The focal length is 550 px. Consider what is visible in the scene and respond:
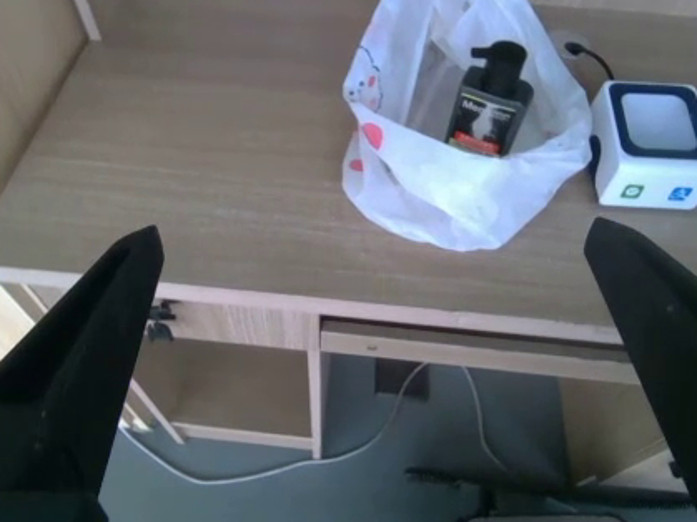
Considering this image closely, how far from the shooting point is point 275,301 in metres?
0.460

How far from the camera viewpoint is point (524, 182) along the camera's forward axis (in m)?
0.449

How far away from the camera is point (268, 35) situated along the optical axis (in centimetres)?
65.3

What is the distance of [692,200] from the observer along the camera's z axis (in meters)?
0.516

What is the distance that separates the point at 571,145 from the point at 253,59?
14.06 inches

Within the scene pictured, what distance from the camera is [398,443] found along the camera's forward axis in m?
1.063

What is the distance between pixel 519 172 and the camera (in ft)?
1.441

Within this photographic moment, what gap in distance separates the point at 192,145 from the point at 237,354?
573 millimetres

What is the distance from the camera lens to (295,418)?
3.200 ft

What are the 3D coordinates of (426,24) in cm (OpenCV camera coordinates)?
(7.5, -23.0, 54.5)

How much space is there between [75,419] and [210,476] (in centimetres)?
102.3

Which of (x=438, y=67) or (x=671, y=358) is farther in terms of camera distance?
(x=438, y=67)

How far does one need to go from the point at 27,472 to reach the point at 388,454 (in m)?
1.041

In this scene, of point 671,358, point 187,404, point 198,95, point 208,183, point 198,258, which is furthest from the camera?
point 187,404

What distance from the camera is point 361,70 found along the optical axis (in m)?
0.510

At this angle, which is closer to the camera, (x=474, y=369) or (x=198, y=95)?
(x=198, y=95)

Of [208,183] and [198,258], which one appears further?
[208,183]

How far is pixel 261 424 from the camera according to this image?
38.09 inches

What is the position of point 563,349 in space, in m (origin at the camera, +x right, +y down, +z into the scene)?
(0.203, 0.085, 0.541)

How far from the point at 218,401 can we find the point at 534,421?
609mm

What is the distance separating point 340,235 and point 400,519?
0.698 meters

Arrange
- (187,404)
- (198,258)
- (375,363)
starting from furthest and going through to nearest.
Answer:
1. (375,363)
2. (187,404)
3. (198,258)

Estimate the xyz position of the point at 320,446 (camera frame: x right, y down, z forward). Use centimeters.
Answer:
(-5.1, 32.0, 95.7)
